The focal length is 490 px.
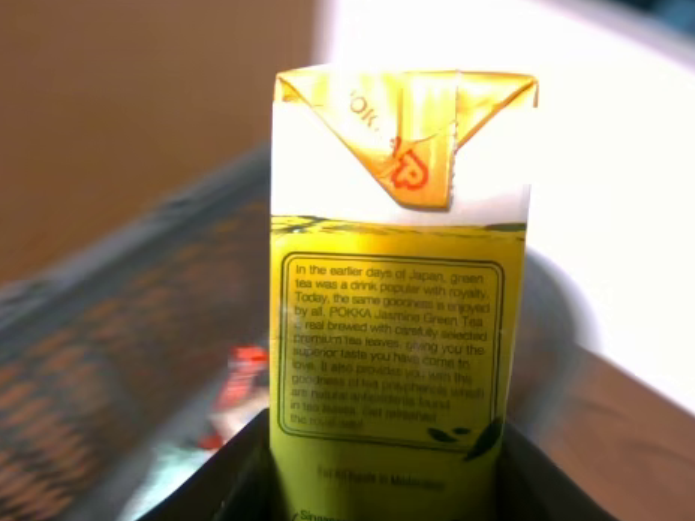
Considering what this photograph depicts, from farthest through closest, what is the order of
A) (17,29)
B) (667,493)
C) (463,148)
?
1. (667,493)
2. (17,29)
3. (463,148)

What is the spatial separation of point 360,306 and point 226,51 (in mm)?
666

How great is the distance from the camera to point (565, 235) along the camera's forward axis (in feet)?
1.908

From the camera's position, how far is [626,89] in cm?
45.9

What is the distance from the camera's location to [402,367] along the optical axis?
0.075 metres

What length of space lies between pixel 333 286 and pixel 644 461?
0.661m

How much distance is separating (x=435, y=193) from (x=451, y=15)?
1.768ft

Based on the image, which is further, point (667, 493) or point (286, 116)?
point (667, 493)

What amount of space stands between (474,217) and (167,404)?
0.487 meters

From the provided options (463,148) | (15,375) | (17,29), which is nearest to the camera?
(463,148)

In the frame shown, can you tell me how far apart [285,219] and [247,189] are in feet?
1.122

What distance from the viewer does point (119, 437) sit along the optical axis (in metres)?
0.454

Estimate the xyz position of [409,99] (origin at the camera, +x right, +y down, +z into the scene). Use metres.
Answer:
(0.009, -0.024, 0.071)

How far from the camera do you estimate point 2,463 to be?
35.4 cm

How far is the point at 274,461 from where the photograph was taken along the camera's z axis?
8.3 centimetres

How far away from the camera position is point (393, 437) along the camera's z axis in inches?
2.97

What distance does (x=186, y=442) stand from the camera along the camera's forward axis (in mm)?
496

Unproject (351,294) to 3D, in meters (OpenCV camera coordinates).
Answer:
(0.001, 0.005, 0.075)

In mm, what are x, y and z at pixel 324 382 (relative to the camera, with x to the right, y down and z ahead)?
(-4, 19, 77)

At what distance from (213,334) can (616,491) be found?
48.9 cm

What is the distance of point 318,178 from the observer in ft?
0.246

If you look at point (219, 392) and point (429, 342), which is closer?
point (429, 342)
